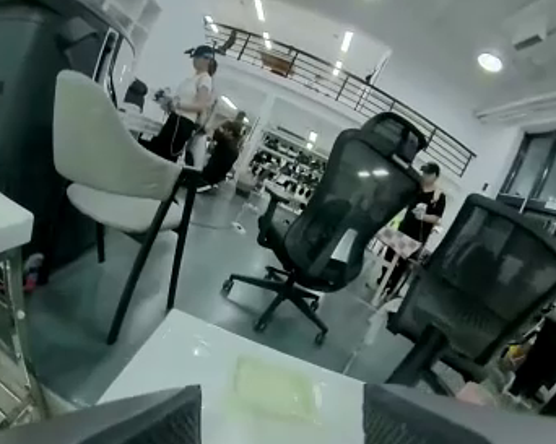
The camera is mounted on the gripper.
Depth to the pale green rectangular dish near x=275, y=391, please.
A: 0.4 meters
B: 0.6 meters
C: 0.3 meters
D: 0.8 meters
C
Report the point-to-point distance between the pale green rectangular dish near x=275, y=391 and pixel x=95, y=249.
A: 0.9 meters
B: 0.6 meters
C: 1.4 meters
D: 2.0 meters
C
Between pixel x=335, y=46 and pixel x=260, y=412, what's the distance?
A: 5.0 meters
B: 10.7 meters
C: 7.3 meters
C
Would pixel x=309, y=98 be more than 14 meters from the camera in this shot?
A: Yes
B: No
B
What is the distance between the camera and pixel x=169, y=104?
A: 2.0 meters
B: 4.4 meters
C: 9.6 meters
A
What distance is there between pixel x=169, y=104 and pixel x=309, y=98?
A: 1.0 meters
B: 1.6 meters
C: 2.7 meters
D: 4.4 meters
D
